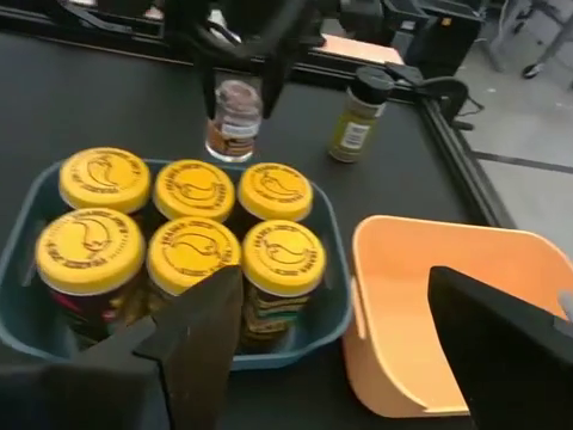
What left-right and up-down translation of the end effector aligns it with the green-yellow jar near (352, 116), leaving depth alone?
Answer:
Right: 47mm, up: 9mm.
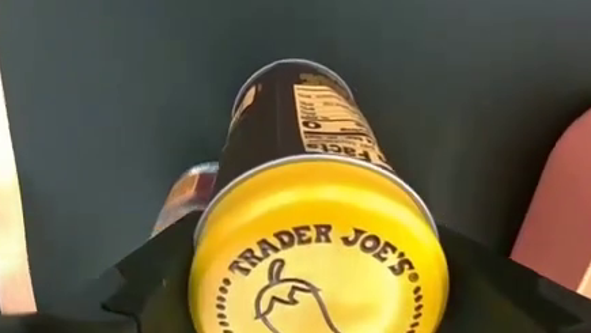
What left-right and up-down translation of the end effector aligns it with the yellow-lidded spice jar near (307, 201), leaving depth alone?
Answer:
Left: 5mm, up: 23mm.
